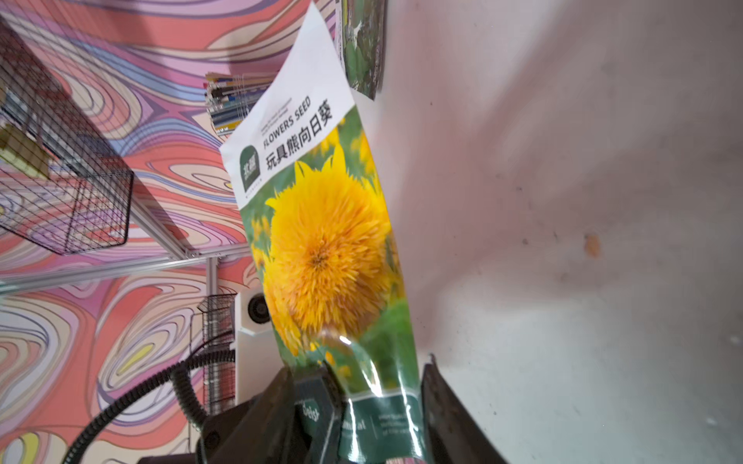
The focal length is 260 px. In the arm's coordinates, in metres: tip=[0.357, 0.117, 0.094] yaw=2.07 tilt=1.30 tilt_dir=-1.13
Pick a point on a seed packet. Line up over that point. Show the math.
Seed packet: pixel (298, 160)
Where the gripper would land: (410, 368)
Error right in the picture ≈ -0.067 m
Error up in the picture ≈ 0.064 m
Picture right, in the arm's axes = (cos(yaw), sin(yaw)) = (cos(2.07), sin(2.07)) = (-0.479, 0.878)
Picture up, in the arm's axes = (-sin(yaw), cos(yaw)) = (-0.878, -0.479)
Move = error right * picture right + error up * picture up = -0.067 * (-0.479, 0.878) + 0.064 * (-0.878, -0.479) = (-0.024, -0.089) m
New position = tip + move = (0.357, 0.117) + (-0.024, -0.089) = (0.333, 0.028) m
Distance to move = sqrt((-0.024)^2 + (-0.089)^2) = 0.092 m
Lined up before moving (within 0.02 m)? 0.092 >= 0.02, so no
